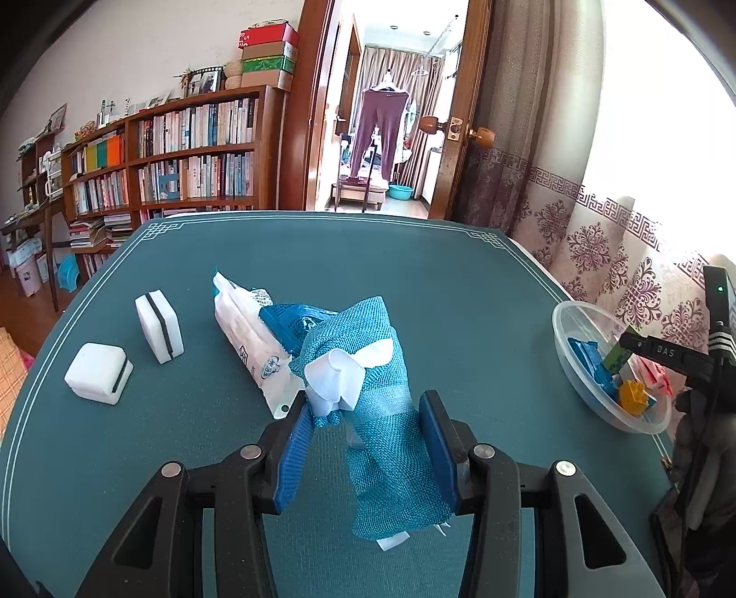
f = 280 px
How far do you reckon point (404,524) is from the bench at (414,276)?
Measured point to point, point (404,524) and the bench at (414,276) are 31.9 centimetres apart.

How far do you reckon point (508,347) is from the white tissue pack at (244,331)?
Measured point to point, point (508,347) and the white tissue pack at (244,331) are 26.4 centimetres apart.

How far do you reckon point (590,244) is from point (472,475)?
Measured point to point, point (590,244) and point (472,475) are 72.6 centimetres apart.

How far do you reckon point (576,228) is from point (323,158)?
Measured point to point, point (576,228) and point (323,158) are 241.8 centimetres apart.

